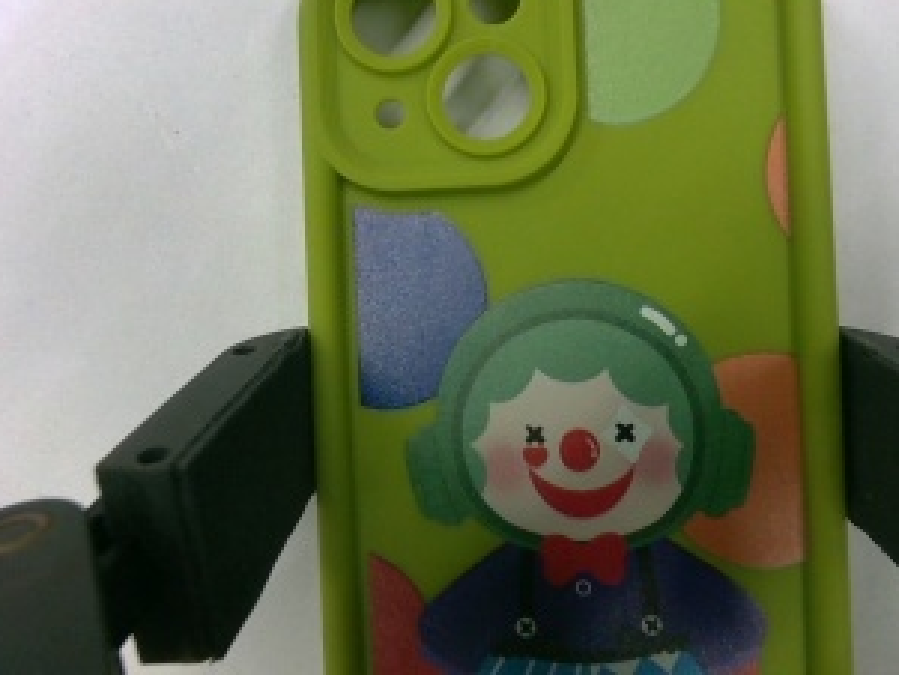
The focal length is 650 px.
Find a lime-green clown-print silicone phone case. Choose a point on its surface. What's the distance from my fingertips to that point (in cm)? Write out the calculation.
Where the fingertips would meet: at (571, 360), depth ≈ 11.4 cm
Lime-green clown-print silicone phone case: at (571, 225), depth ≈ 8.6 cm
Forward = object depth - fingertip depth = 8.6 - 11.4 = -2.8 cm
Right of the fingertips ≈ -0.2 cm
Down from the fingertips ≈ -2.0 cm
Distance = √(forward² + right² + down²) = √((-2.8)² + (-0.2)² + (-2.0)²) = 3.4 cm
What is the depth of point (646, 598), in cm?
8.5
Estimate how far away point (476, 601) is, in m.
0.086
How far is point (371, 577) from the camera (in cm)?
8.8
